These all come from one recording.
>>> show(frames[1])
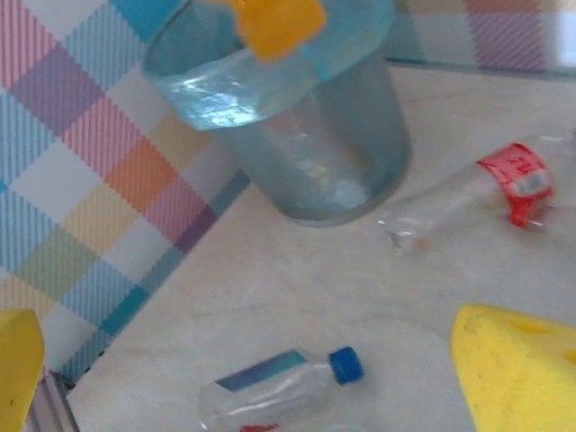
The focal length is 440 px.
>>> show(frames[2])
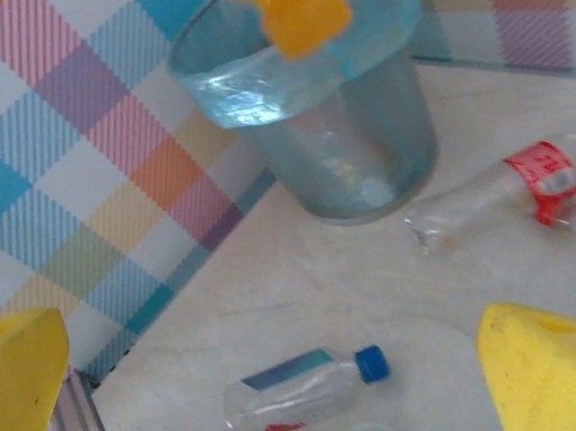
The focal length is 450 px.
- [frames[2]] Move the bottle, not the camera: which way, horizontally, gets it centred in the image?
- Left.
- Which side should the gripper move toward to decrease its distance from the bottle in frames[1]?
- Right.
